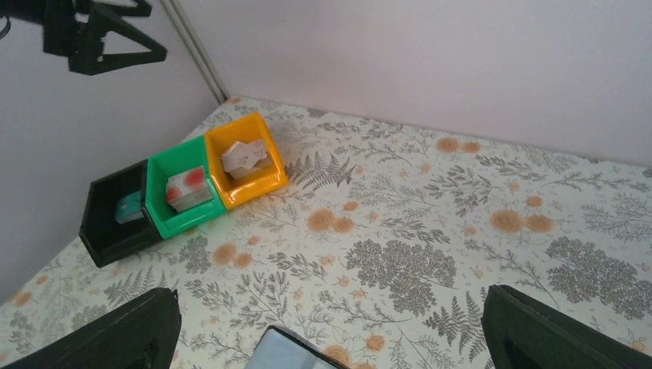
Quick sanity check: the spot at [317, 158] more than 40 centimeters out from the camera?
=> yes
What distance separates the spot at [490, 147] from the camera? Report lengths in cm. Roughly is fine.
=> approximately 56 centimeters
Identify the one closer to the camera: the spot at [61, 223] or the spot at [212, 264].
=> the spot at [212, 264]
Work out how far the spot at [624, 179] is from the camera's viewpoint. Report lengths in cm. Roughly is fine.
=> approximately 47 centimeters
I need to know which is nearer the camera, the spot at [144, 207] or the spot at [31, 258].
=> the spot at [144, 207]
